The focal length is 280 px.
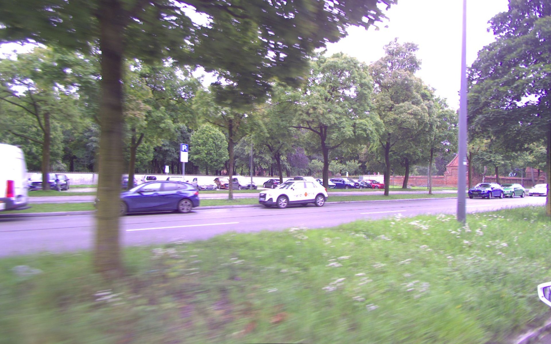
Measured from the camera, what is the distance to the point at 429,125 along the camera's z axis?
23203 millimetres

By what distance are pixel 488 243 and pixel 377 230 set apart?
2061 mm

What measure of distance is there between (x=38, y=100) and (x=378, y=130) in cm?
2171

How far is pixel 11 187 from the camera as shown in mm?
9744

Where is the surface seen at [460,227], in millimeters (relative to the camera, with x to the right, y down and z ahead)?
(3938, 1113, 6078)

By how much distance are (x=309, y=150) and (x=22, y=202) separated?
2606 centimetres

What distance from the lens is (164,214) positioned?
12714 mm

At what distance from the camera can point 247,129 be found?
17.6 m

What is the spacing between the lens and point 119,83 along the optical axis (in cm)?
313

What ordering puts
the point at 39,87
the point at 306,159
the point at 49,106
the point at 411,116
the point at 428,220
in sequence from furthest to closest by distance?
the point at 306,159
the point at 411,116
the point at 49,106
the point at 39,87
the point at 428,220

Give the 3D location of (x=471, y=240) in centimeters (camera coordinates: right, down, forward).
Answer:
(381, 126, 555)

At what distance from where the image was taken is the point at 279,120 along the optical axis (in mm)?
22437

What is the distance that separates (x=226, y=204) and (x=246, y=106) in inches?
460

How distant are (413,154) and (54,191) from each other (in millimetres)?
34082

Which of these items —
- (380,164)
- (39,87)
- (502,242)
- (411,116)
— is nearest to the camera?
(502,242)

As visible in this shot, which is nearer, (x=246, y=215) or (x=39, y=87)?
(x=246, y=215)

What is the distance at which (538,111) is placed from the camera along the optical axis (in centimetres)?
1021

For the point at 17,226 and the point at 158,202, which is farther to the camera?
the point at 158,202

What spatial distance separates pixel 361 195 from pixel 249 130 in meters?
11.2

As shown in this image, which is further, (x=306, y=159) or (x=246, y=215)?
(x=306, y=159)

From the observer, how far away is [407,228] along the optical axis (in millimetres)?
6606

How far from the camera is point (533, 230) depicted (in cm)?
680

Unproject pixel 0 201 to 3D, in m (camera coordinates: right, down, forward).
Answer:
(-9.39, 0.89, 9.57)
